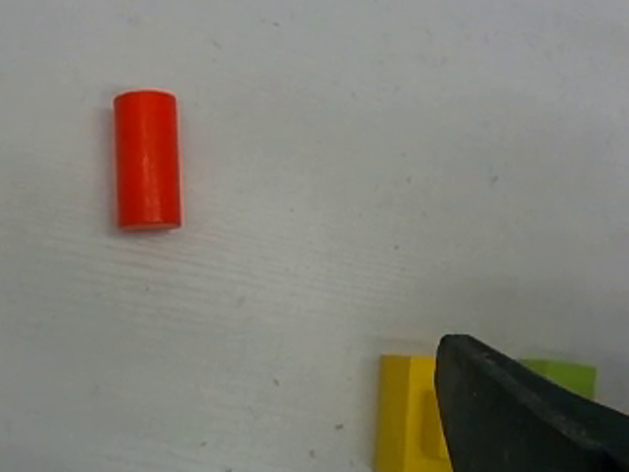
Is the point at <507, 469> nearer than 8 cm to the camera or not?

no

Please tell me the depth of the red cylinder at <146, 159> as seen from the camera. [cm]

27.1 cm

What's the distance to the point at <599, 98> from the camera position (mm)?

380 mm

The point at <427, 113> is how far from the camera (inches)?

13.5 in

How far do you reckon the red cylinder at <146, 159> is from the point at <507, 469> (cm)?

19.2 cm

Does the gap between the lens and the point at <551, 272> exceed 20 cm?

yes

